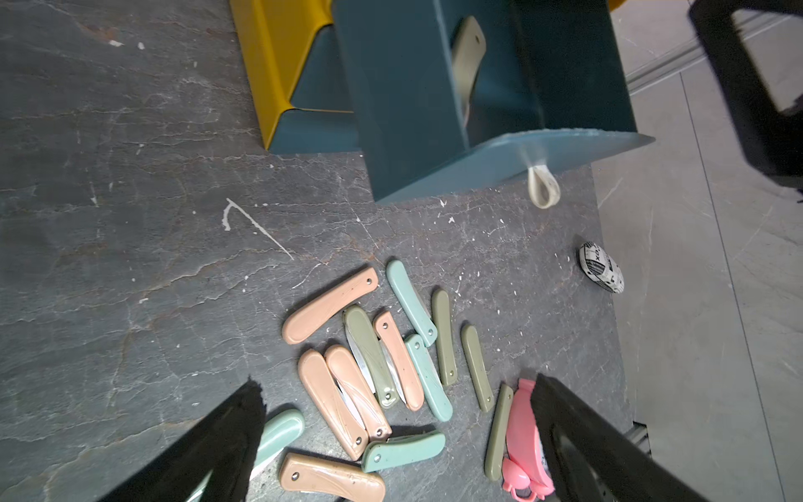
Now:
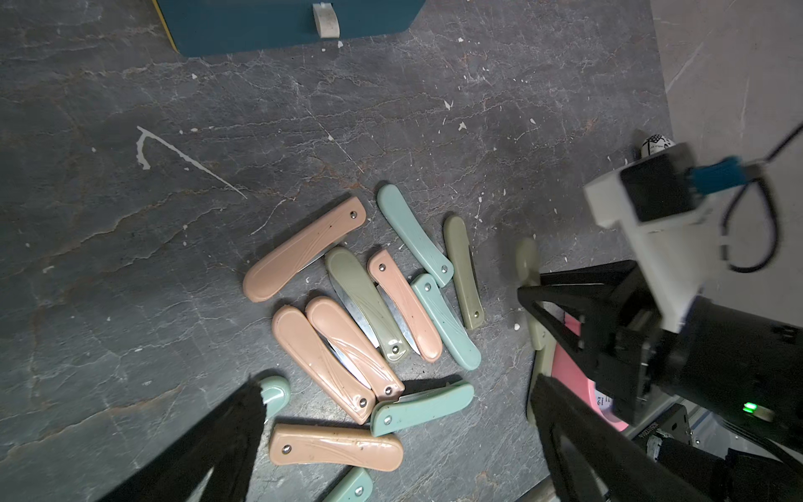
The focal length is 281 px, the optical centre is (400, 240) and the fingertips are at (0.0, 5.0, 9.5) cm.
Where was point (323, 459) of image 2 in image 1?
[322, 489]
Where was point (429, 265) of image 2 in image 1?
[419, 327]
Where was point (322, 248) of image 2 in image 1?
[343, 305]
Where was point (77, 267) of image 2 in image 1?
[164, 301]
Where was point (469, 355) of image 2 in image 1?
[444, 408]
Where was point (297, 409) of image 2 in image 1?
[305, 441]
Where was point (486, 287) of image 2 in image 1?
[460, 350]
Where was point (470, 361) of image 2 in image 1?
[444, 413]
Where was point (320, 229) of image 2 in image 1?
[344, 290]
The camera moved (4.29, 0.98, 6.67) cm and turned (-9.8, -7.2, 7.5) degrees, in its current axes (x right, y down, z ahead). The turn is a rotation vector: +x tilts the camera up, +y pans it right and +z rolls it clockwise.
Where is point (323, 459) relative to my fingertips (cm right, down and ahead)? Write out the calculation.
In image 1: (322, 489)
Lens distortion: small
Corrected for the turn = (322, 489) rotated by (9.8, 7.2, -7.5) degrees = (391, 415)
Disparity in x = 391 − 323 = 68 px
Pixels from centre = 391 − 400 = -9 px
Depth = (focal length × move right − pixels from centre × move ahead) ÷ disparity = (281 × 4.29 − (-9) × 6.67) ÷ 68 = (1205.49 − (-60.03)) ÷ 68 = 1265.52 ÷ 68 = 18.6 cm
Right of the camera ≈ -5.1 cm
Down from the camera ≈ 13.6 cm
From the fingertips = (right, down, depth) − fingertips = (-5.1, 13.6, 18.6) − (0.0, 5.0, 9.5) = (-5.1, 8.6, 9.1) cm
Between the fingers? no
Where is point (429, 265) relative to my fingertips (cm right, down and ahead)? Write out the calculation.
In image 1: (419, 327)
Lens distortion: small
Corrected for the turn = (419, 327) rotated by (9.8, 7.2, -7.5) degrees = (462, 272)
Disparity in x = 462 − 429 = 33 px
Pixels from centre = 462 − 400 = 62 px
Depth = (focal length × move right − pixels from centre × move ahead) ÷ disparity = (281 × 4.29 − 62 × 6.67) ÷ 33 = (1205.49 − 413.54) ÷ 33 = 791.95 ÷ 33 = 24.0 cm
Right of the camera = (x − centre x) × depth ÷ focal length = (429 − 400) × 24.0 ÷ 281 = 2.5 cm
Down from the camera = (y − centre y) × depth ÷ focal length = (265 − 240) × 24.0 ÷ 281 = 2.1 cm
From the fingertips = (right, down, depth) − fingertips = (2.5, 2.1, 24.0) − (0.0, 5.0, 9.5) = (2.5, -2.9, 14.5) cm
Between the fingers? no
